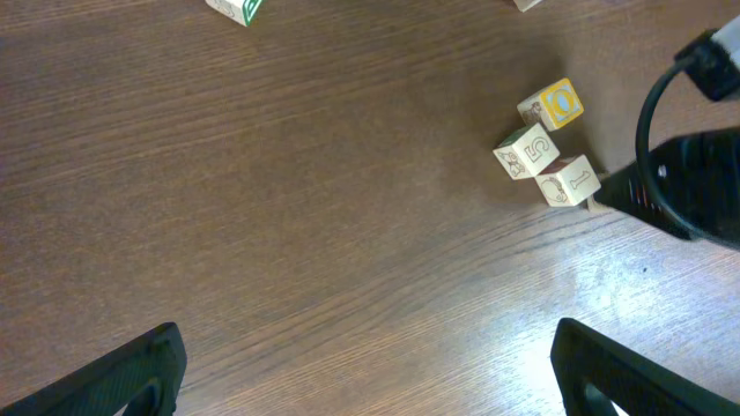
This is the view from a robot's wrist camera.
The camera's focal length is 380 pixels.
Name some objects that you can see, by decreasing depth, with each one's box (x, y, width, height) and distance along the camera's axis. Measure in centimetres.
1. white wooden block: [535, 155, 66, 52]; 28.8 cm
2. white wooden block: [517, 79, 67, 53]; 28.7 cm
3. white wooden block: [494, 124, 66, 56]; 28.1 cm

